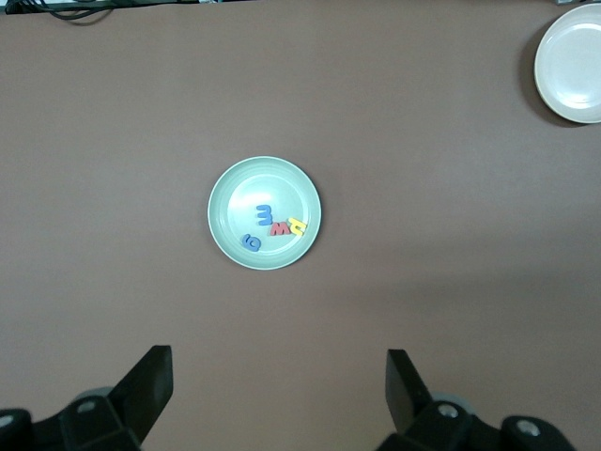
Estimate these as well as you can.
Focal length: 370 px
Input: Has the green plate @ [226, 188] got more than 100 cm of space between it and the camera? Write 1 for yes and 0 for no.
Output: 0
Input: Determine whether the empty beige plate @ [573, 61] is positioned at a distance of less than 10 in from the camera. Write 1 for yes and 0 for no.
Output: 0
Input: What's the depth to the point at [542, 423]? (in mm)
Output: 96 mm.
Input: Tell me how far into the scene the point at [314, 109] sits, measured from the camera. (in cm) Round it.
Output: 66 cm.
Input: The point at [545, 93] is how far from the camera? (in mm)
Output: 633 mm.
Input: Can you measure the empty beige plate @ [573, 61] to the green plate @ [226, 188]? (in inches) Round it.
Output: 26 in.
